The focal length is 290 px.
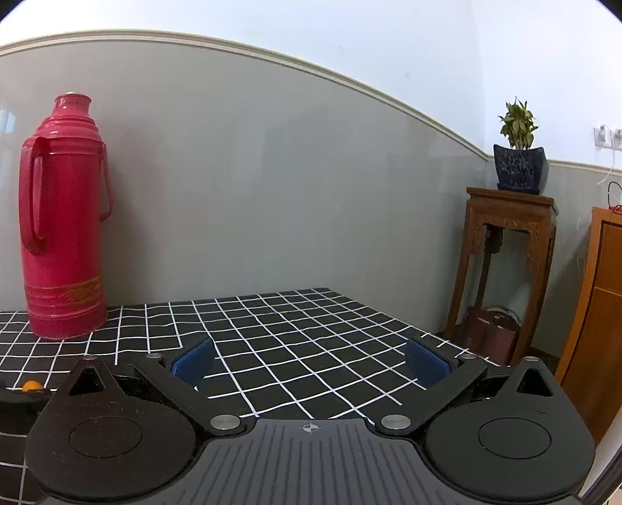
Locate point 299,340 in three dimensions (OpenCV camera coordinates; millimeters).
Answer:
(-14, 104, 411)

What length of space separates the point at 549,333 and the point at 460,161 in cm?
79.1

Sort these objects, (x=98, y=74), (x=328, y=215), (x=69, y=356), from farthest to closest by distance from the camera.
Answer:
(x=328, y=215) → (x=98, y=74) → (x=69, y=356)

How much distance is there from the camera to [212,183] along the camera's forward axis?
1.696ft

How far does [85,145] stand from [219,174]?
27.4cm

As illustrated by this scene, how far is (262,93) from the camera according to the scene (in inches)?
20.77

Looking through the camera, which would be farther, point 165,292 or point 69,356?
point 165,292

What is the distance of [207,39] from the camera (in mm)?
430

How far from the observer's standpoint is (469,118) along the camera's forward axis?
0.968 metres

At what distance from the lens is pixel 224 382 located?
11.45 inches

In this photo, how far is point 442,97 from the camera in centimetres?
85.3

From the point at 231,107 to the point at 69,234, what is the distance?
1.260 feet

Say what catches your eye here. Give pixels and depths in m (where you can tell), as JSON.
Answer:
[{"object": "wooden cabinet", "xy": [599, 311]}, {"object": "potted plant", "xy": [519, 155], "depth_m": 0.706}]

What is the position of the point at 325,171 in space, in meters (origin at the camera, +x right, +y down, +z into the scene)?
(0.036, -0.223, 0.647)

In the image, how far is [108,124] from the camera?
380 millimetres

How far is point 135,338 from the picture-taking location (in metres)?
0.343

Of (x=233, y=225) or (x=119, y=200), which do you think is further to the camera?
(x=233, y=225)

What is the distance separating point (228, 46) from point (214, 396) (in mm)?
629
